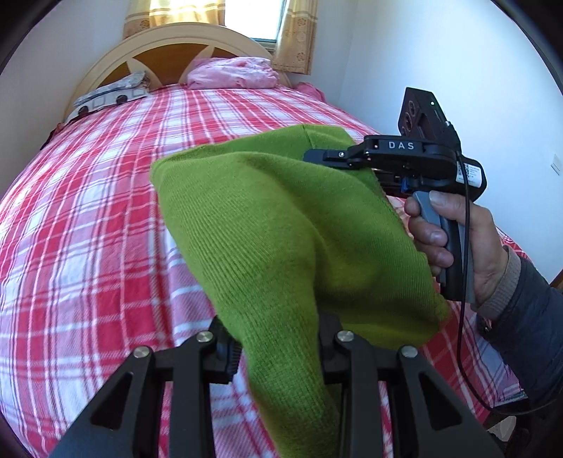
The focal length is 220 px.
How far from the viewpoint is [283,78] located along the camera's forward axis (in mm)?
1452

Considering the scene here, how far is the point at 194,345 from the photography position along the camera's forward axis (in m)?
0.072

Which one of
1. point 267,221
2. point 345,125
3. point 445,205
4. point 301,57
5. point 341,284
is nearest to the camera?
point 267,221

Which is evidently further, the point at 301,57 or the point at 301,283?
the point at 301,57

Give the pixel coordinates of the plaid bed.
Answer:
[88,228]

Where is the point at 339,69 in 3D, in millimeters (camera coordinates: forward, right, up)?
(1604, 655, 1722)

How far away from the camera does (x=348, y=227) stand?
136mm

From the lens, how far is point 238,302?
0.259ft

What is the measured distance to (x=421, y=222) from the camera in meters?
0.169

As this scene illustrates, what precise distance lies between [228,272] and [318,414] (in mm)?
67

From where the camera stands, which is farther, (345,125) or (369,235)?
(345,125)

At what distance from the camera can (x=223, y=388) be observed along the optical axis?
0.132 metres

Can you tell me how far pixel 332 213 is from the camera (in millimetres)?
141

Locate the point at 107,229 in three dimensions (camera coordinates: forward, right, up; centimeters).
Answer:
(23.0, -23.0, 1.5)

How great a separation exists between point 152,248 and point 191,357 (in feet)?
0.644

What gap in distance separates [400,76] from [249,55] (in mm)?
1211

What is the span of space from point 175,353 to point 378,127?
6.865ft

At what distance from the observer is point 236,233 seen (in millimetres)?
92
